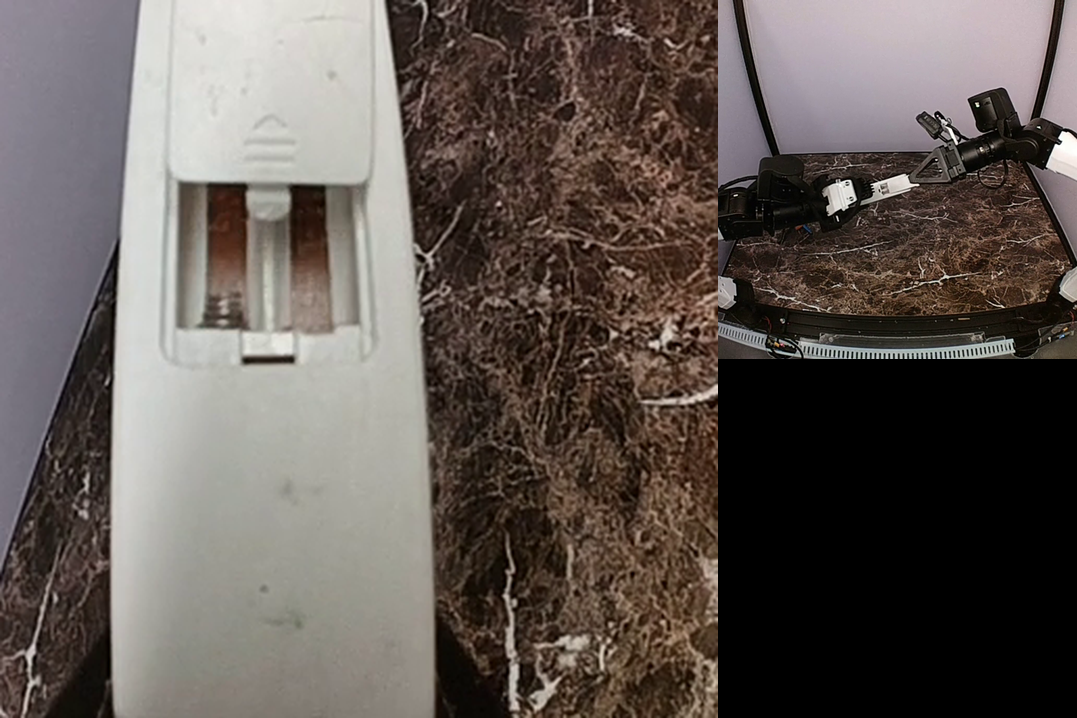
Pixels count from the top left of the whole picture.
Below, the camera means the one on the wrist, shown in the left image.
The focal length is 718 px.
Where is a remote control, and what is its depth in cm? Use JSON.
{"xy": [272, 556], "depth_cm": 7.0}
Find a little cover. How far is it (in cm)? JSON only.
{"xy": [272, 76], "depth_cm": 8.2}
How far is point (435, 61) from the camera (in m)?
0.55
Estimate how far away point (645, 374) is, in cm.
32.7
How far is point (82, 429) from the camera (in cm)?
62.3
